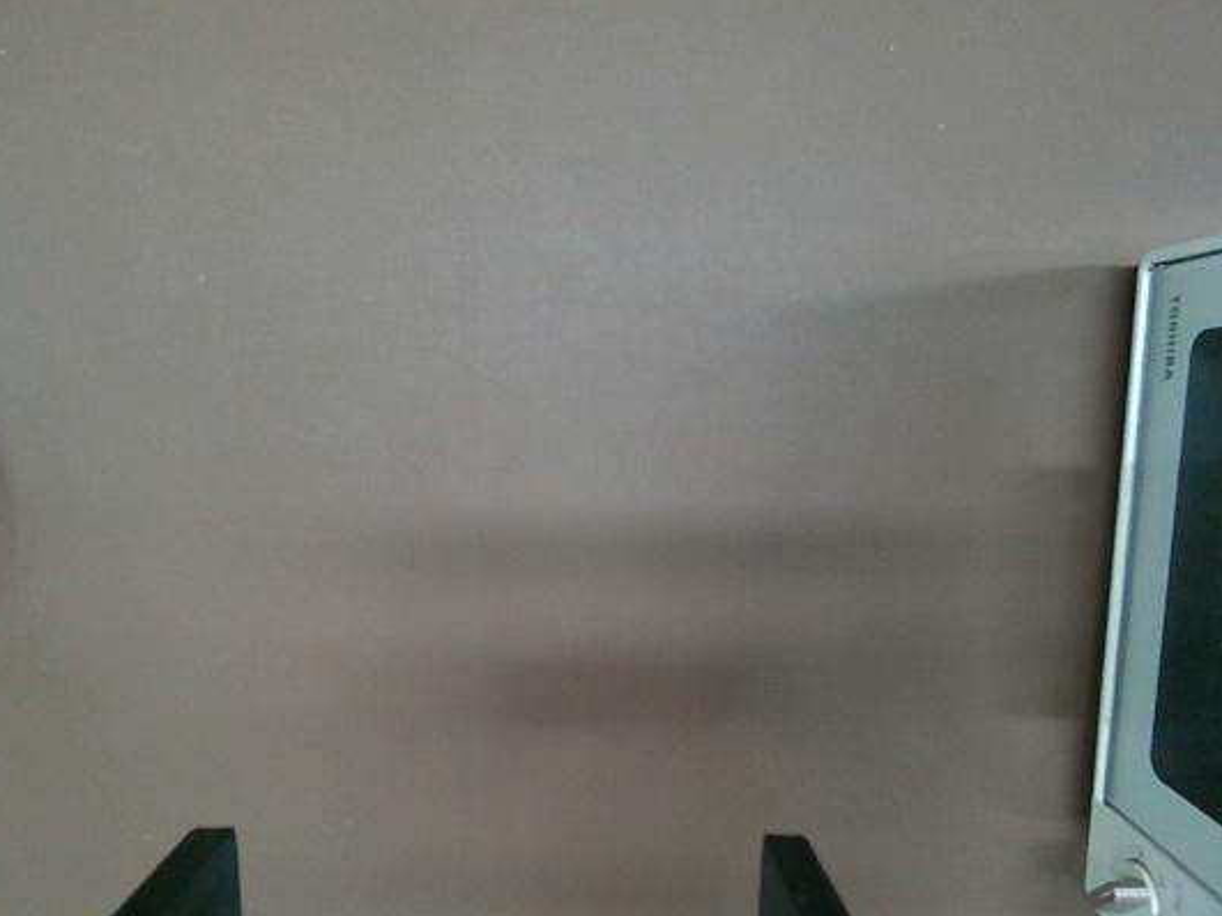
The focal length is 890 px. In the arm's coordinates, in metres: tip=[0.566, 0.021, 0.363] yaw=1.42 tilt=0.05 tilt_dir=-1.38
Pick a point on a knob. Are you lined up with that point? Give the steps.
Knob: at (1126, 894)
Where the gripper would land: (586, 531)
Offset right in the image ≈ 0.275 m
Offset up in the image ≈ -0.179 m
Image right, in the arm's axes = (cos(yaw), sin(yaw)) = (cos(1.42), sin(1.42)) = (0.150, 0.989)
Image up, in the arm's axes = (-sin(yaw), cos(yaw)) = (-0.989, 0.150)
Move = offset right × image right + offset up × image up = 0.275 × (0.150, 0.989) + (-0.179) × (-0.989, 0.150) = (0.218, 0.245) m
New position = tip + move = (0.566, 0.021) + (0.218, 0.245) = (0.784, 0.266) m
Length of the move = √(0.218² + 0.245²) = 0.328 m
Lined up (within 0.02 m)? 0.328 ≥ 0.02, so no
